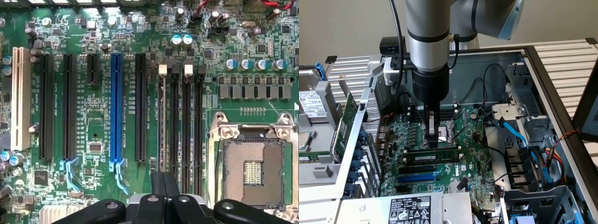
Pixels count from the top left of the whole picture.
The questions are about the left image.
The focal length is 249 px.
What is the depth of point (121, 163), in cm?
20.4
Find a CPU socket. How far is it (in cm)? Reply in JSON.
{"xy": [255, 167], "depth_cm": 20.9}
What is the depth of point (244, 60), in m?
0.205
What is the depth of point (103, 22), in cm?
21.8
